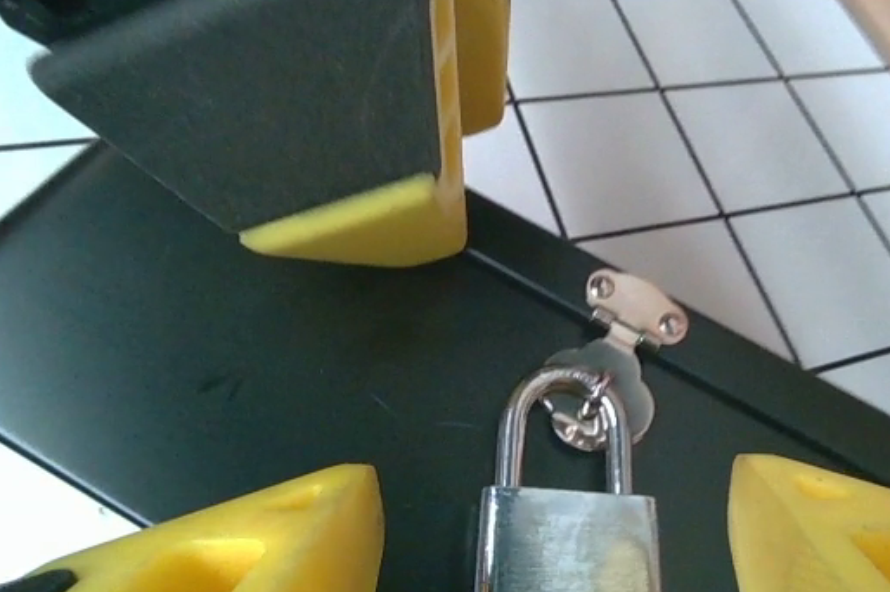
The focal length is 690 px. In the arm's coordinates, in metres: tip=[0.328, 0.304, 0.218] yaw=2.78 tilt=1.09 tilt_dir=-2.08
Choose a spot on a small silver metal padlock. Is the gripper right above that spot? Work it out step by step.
Small silver metal padlock: at (567, 584)
Where the gripper would land: (527, 522)
Error right in the image ~ 0.005 m
Error up in the image ~ -0.009 m
Image right, in the arm's axes = (cos(yaw), sin(yaw)) = (cos(2.78), sin(2.78)) = (-0.935, 0.354)
Image up, in the arm's axes = (-sin(yaw), cos(yaw)) = (-0.354, -0.935)
Move = error right * image right + error up * image up = 0.005 * (-0.935, 0.354) + (-0.009) * (-0.354, -0.935) = (-0.001, 0.010) m
New position = tip + move = (0.328, 0.304) + (-0.001, 0.010) = (0.327, 0.314) m
Length of the move = sqrt((-0.001)**2 + 0.010**2) = 0.010 m
Lined up (within 0.02 m)? 0.010 < 0.02, so yes
